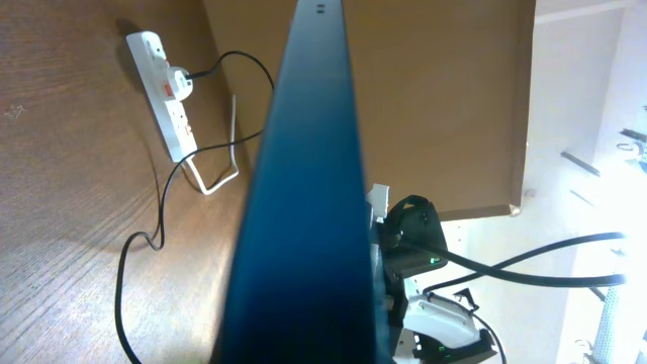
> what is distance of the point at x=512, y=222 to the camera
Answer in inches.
About 113.3in
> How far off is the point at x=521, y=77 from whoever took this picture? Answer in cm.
About 84.3cm
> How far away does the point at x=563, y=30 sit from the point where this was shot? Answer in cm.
About 217.3cm
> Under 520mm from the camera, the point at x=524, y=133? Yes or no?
No
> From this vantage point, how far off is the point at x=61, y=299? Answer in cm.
About 31.4cm
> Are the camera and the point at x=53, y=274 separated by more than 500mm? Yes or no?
No
